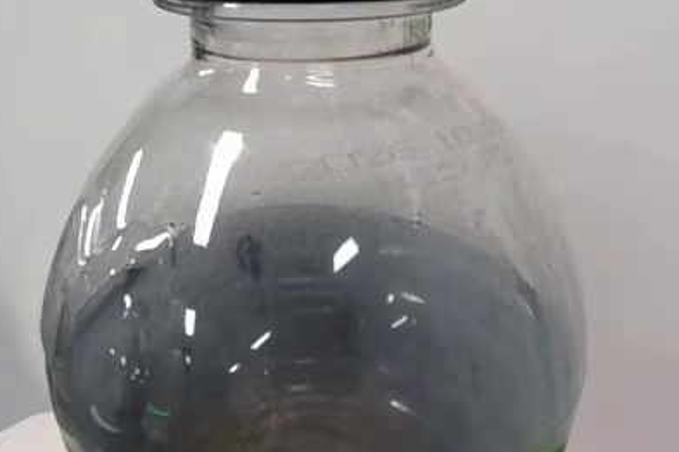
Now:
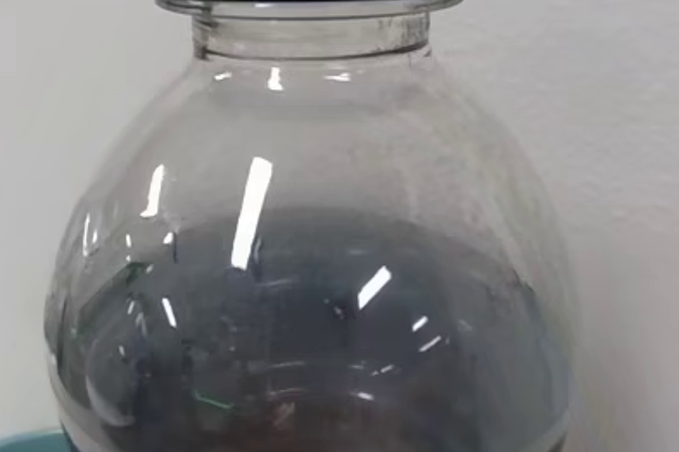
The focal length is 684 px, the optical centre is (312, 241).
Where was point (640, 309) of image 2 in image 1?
[628, 270]
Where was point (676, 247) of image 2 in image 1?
[640, 232]
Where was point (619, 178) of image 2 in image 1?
[605, 197]
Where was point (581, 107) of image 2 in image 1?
[581, 161]
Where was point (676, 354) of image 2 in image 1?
[651, 294]
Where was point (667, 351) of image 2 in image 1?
[646, 293]
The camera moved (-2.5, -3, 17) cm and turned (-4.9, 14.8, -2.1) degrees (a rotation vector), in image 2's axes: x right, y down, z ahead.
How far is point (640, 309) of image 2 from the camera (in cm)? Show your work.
In image 1: (628, 270)
Lens distortion: small
Without the rotation = (628, 270) rotated by (4.9, -14.8, 2.1) degrees = (432, 219)
Shift in x = 432 − 640 = -208 px
Pixels from centre = 432 − 312 = 120 px
Depth = (focal length × move right − pixels from centre × move ahead) / shift = (684 × (-2.5) − 120 × 17) / (-208) = (-1710 − 2040) / (-208) = -3750 / (-208) = 18.0 cm
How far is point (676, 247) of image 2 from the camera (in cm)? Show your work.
In image 1: (640, 232)
Lens distortion: small
Without the rotation = (640, 232) rotated by (4.9, -14.8, 2.1) degrees = (445, 184)
Shift in x = 445 − 676 = -231 px
Pixels from centre = 445 − 312 = 133 px
Depth = (focal length × move right − pixels from centre × move ahead) / shift = (684 × (-2.5) − 133 × 17) / (-231) = (-1710 − 2261) / (-231) = -3971 / (-231) = 17.2 cm
